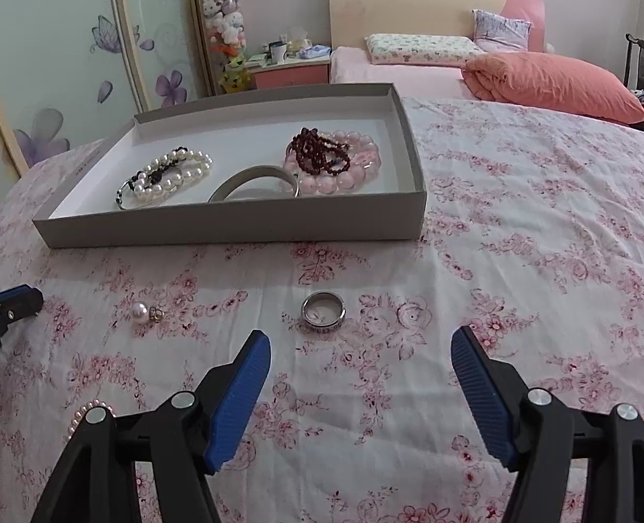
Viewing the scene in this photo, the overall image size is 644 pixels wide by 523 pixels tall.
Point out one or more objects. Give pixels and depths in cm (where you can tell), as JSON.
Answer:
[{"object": "metal ring", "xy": [324, 312]}, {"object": "floral bedspread", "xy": [547, 250], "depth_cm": 16.8}]

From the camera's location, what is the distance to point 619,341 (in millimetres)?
117

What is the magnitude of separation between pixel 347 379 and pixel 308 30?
7.285ft

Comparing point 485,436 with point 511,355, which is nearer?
point 485,436

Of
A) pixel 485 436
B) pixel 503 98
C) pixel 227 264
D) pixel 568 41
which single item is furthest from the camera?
pixel 568 41

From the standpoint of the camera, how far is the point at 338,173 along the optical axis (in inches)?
9.33

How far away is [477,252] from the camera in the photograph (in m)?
0.18

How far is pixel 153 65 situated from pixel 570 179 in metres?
1.80

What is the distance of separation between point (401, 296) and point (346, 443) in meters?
0.08

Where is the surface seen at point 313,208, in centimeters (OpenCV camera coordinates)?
(-0.5, -2.8, 17.3)

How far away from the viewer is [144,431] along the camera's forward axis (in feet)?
0.23

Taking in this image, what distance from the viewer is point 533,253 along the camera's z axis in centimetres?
16.9

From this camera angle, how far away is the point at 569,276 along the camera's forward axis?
0.503 feet

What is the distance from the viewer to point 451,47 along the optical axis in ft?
4.59

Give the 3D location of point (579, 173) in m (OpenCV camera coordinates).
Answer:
(0.236, -0.081, 0.223)

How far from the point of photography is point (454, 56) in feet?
4.49

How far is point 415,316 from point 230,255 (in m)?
0.12

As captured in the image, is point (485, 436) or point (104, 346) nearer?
point (485, 436)
